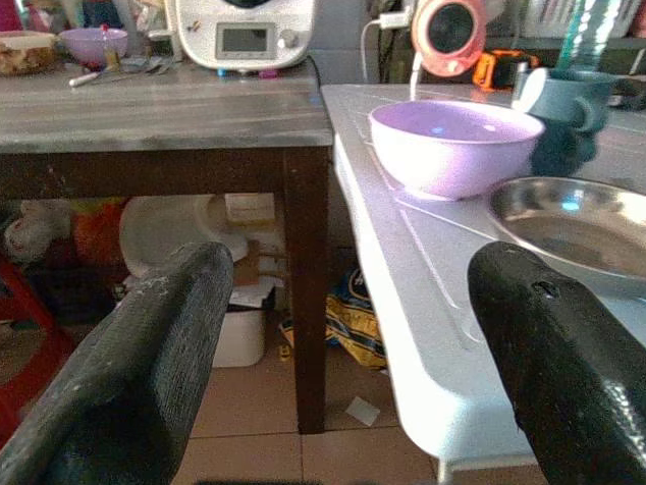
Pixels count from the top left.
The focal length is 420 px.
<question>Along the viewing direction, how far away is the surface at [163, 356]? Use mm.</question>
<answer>approximately 62mm</answer>
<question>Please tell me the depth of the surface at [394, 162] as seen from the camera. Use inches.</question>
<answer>approximately 13.3in</answer>
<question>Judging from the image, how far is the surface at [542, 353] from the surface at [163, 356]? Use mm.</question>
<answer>approximately 61mm</answer>
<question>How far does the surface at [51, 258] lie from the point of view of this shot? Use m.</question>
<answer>approximately 1.132m</answer>
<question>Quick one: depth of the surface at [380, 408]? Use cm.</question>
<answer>approximately 99.3cm</answer>
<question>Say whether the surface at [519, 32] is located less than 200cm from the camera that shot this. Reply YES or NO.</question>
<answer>YES</answer>
